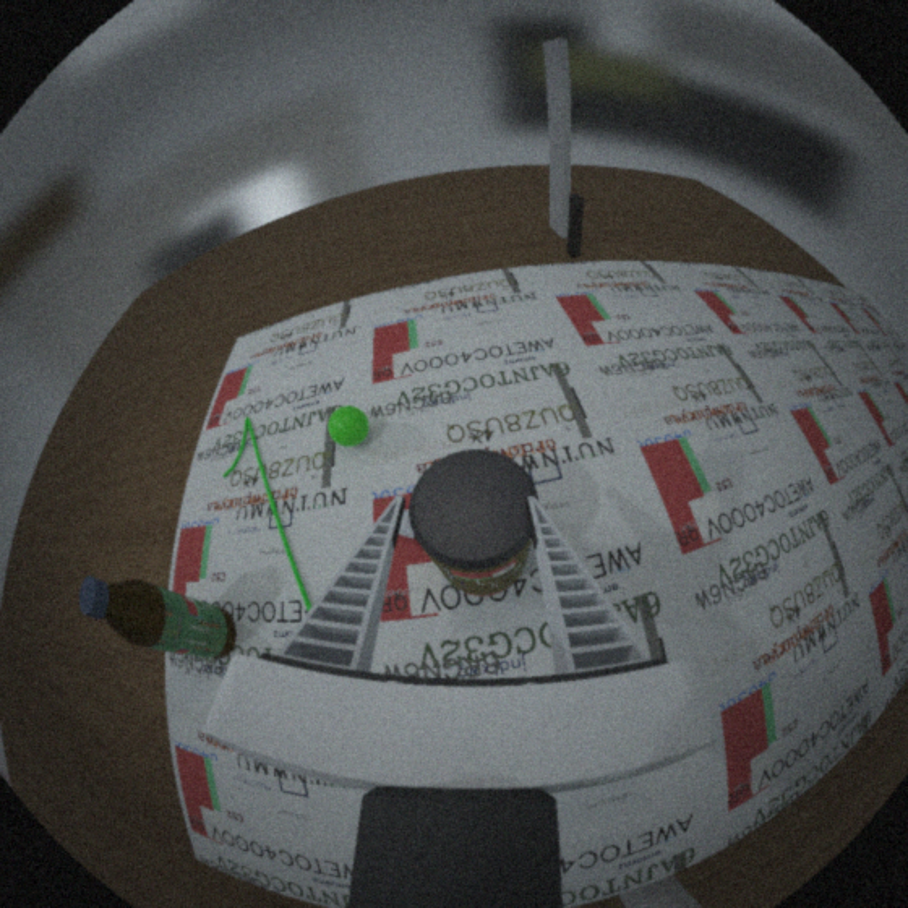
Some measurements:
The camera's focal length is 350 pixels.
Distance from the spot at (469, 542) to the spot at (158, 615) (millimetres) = 247
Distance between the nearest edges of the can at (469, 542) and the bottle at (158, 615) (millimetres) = 218
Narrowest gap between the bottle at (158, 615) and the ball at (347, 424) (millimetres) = 212
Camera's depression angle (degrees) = 58
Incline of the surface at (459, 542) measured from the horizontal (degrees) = 0
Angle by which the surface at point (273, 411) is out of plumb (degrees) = 90
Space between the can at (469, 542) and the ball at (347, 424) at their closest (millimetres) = 126
